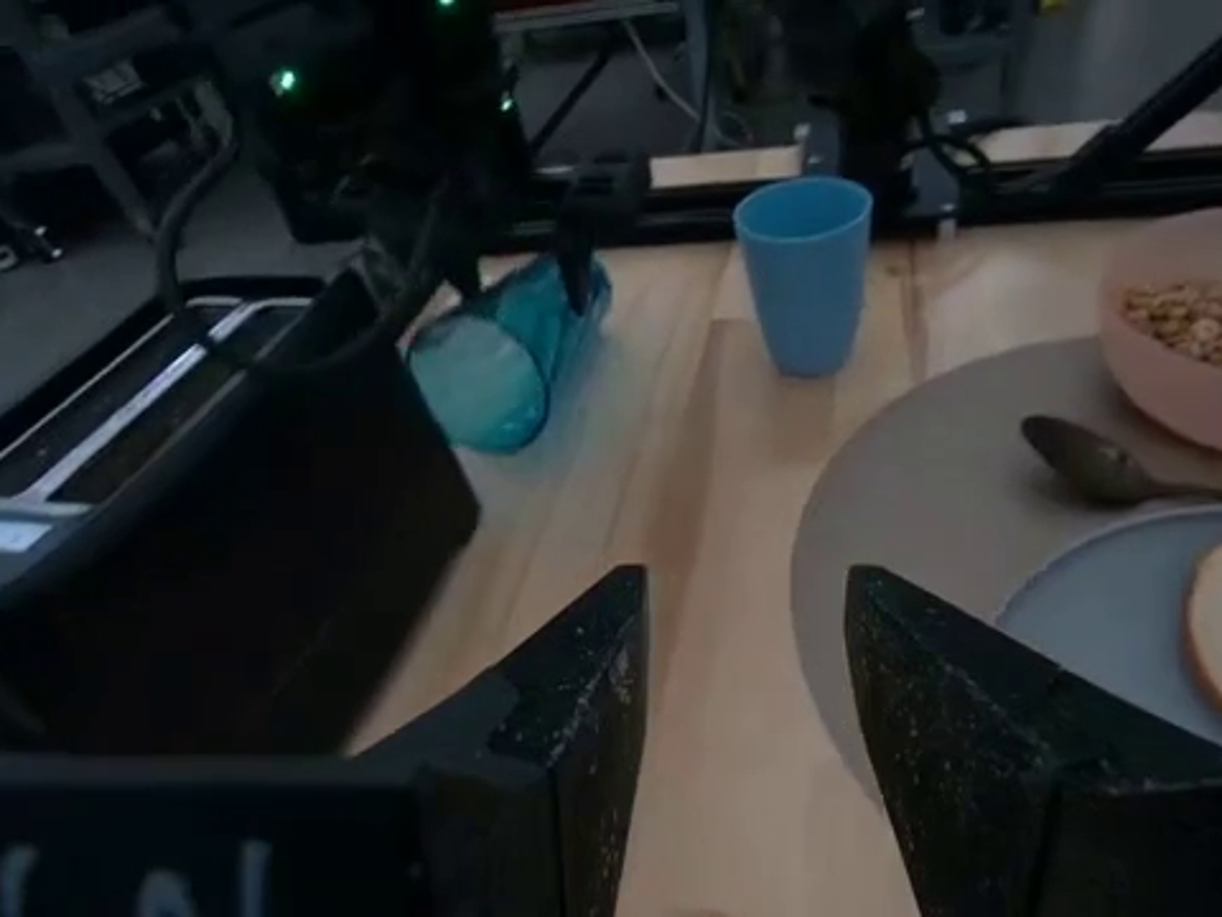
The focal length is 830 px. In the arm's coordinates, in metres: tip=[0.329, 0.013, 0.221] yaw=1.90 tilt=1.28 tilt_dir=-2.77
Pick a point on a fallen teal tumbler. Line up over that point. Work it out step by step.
Fallen teal tumbler: at (510, 355)
Where the gripper would land: below the picture
Error right in the picture ~ -0.136 m
Error up in the picture ~ 0.351 m
Picture right, in the arm's axes = (cos(yaw), sin(yaw)) = (cos(1.90), sin(1.90)) = (-0.323, 0.946)
Picture up, in the arm's axes = (-sin(yaw), cos(yaw)) = (-0.946, -0.323)
Move = error right * picture right + error up * picture up = -0.136 * (-0.323, 0.946) + 0.351 * (-0.946, -0.323) = (-0.288, -0.242) m
Goal = tip + move = (0.329, 0.013) + (-0.288, -0.242) = (0.041, -0.229) m
Distance to move = sqrt((-0.288)**2 + (-0.242)**2) = 0.376 m
Already lined up (within 0.02 m)? 0.376 >= 0.02, so no
